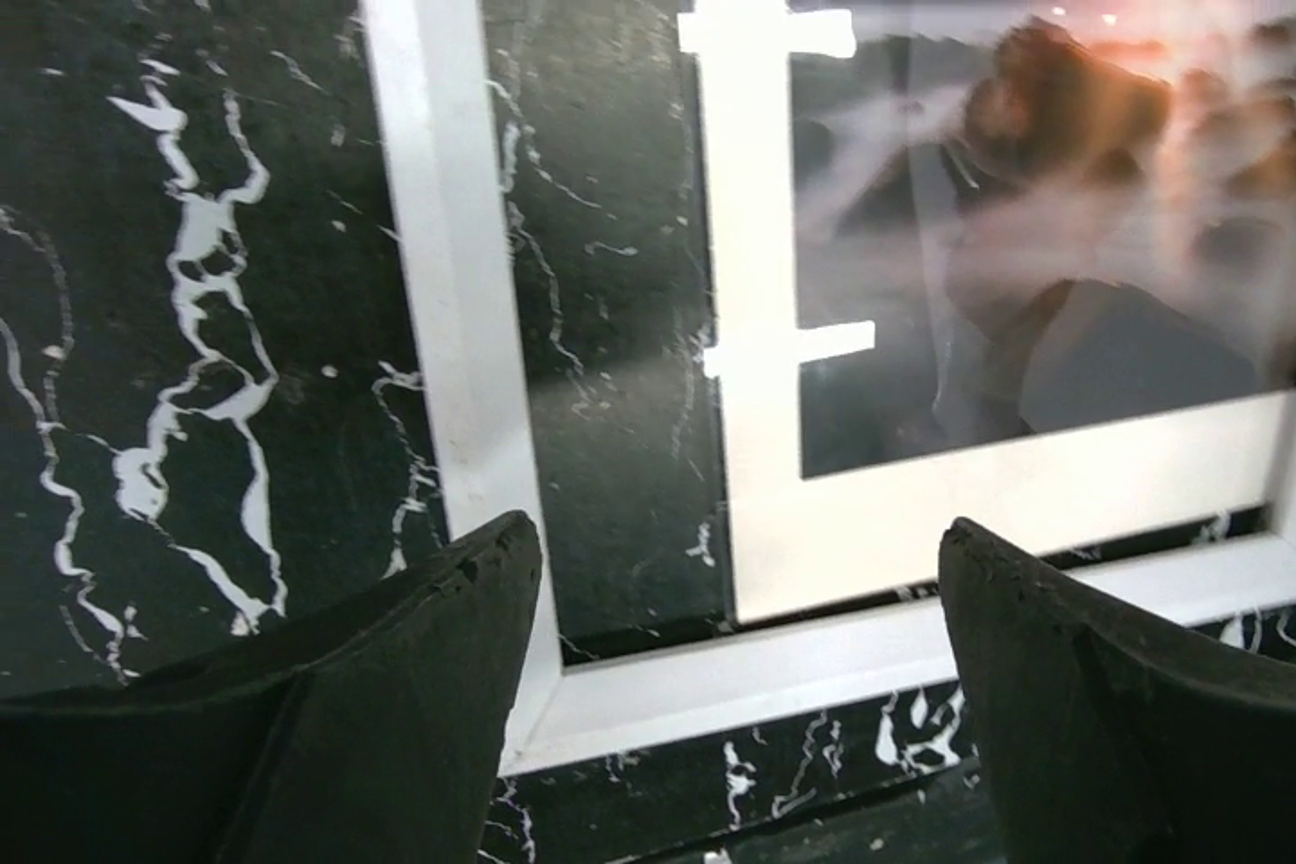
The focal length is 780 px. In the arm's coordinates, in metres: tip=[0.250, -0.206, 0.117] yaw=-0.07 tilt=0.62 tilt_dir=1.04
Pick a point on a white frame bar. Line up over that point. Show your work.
White frame bar: at (643, 701)
Spot straight below the gripper: (644, 397)
Error right in the picture ~ -0.007 m
Error up in the picture ~ -0.097 m
Picture right, in the arm's axes = (cos(yaw), sin(yaw)) = (cos(-0.07), sin(-0.07)) = (0.998, -0.070)
Picture up, in the arm's axes = (-sin(yaw), cos(yaw)) = (0.070, 0.998)
Move = error right * picture right + error up * picture up = -0.007 * (0.998, -0.070) + (-0.097) * (0.070, 0.998) = (-0.014, -0.096) m
Goal = tip + move = (0.250, -0.206) + (-0.014, -0.096) = (0.236, -0.302) m
Distance to move = sqrt((-0.014)**2 + (-0.096)**2) = 0.097 m
Lined up already (within 0.02 m)? 0.097 >= 0.02, so no
